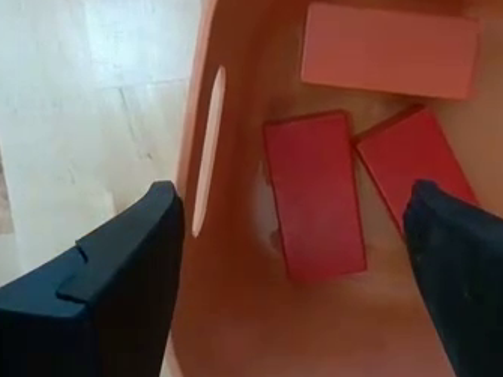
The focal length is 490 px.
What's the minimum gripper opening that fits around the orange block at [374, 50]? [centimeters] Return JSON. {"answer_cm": 2.9}
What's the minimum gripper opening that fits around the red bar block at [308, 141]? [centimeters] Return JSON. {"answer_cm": 3.1}
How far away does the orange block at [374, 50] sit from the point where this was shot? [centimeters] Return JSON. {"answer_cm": 17.6}
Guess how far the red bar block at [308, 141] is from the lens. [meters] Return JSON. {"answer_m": 0.185}
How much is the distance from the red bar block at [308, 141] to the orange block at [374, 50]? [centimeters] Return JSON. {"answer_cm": 4.2}
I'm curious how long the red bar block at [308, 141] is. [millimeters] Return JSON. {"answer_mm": 64}
